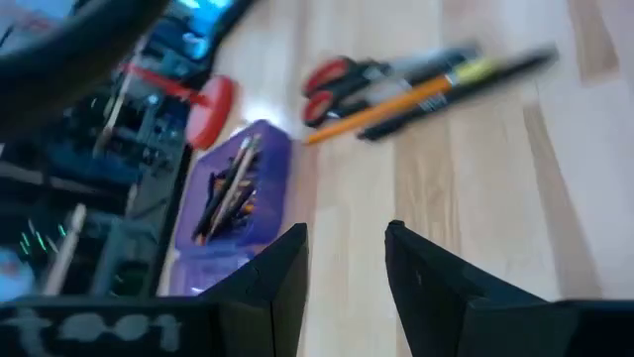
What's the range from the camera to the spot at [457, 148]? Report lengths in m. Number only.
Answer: 0.210
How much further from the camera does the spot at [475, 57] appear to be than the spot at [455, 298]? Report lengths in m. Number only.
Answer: 0.158
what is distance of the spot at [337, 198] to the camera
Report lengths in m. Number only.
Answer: 0.283
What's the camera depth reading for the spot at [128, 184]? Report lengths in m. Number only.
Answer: 3.193
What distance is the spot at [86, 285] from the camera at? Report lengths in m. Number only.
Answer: 2.613
